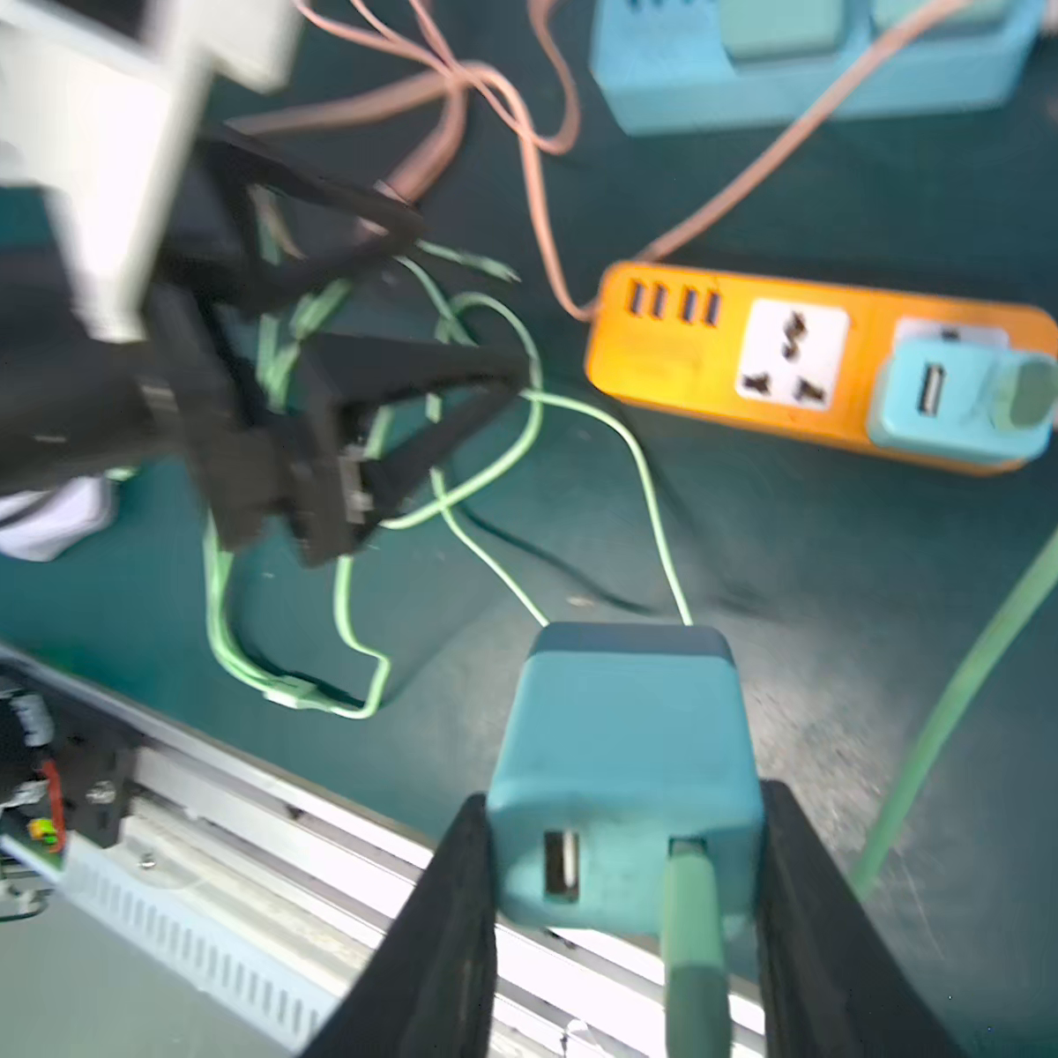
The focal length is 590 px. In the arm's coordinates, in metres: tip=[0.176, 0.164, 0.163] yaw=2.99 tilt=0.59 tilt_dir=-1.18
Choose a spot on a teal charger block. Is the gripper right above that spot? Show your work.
Teal charger block: at (621, 733)
Where the gripper would land: (611, 836)
Offset right in the image ≈ 0.003 m
Offset up in the image ≈ 0.017 m
Image right, in the arm's axes = (cos(yaw), sin(yaw)) = (cos(2.99), sin(2.99)) = (-0.989, 0.151)
Image up, in the arm's axes = (-sin(yaw), cos(yaw)) = (-0.151, -0.989)
Move = offset right · image right + offset up · image up = 0.003 · (-0.989, 0.151) + 0.017 · (-0.151, -0.989) = (-0.006, -0.016) m
Target = tip + move = (0.176, 0.164) + (-0.006, -0.016) = (0.170, 0.148) m
Distance to move = √((-0.006)² + (-0.016)²) = 0.017 m
Lined up (within 0.02 m)? 0.017 < 0.02, so yes
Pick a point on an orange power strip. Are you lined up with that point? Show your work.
Orange power strip: at (675, 345)
Where the gripper would land: (611, 836)
Offset right in the image ≈ -0.021 m, after correcting for the viewing angle (in raw pixels, the point is right of the landing spot)
Offset up in the image ≈ 0.111 m
Image right, in the arm's axes = (cos(yaw), sin(yaw)) = (cos(2.99), sin(2.99)) = (-0.989, 0.151)
Image up, in the arm's axes = (-sin(yaw), cos(yaw)) = (-0.151, -0.989)
Move = offset right · image right + offset up · image up = -0.021 · (-0.989, 0.151) + 0.111 · (-0.151, -0.989) = (0.004, -0.113) m
Target = tip + move = (0.176, 0.164) + (0.004, -0.113) = (0.180, 0.051) m
Distance to move = √(0.004² + (-0.113)²) = 0.113 m
Lined up (within 0.02 m)? 0.113 ≥ 0.02, so no
